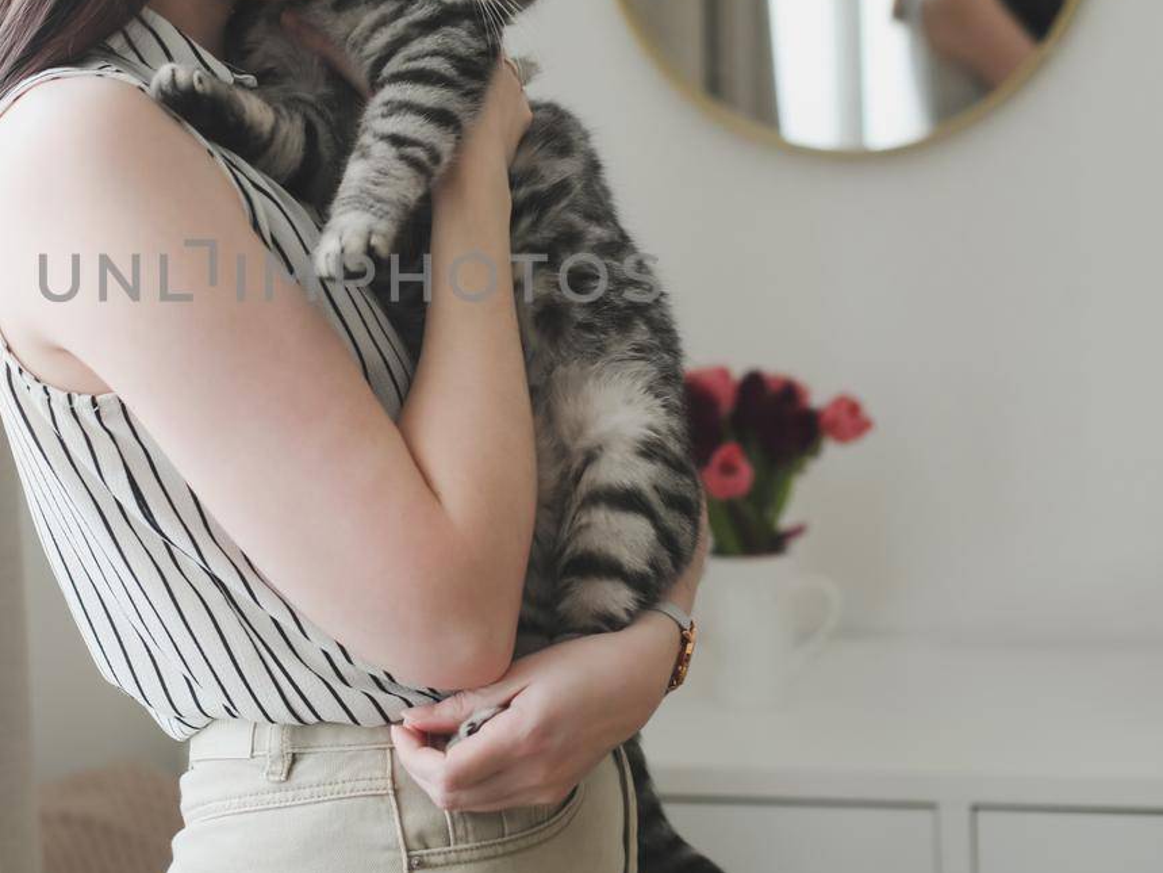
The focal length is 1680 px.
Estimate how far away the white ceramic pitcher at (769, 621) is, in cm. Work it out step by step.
Opposite edges: (767, 556), (767, 703)
Physical size ≈ 19.0 cm
Size in pixels = 703 − 556 = 147 px
Depth = focal length × physical size / size in pixels = 1680 × 19.0 / 147 = 217.1 cm
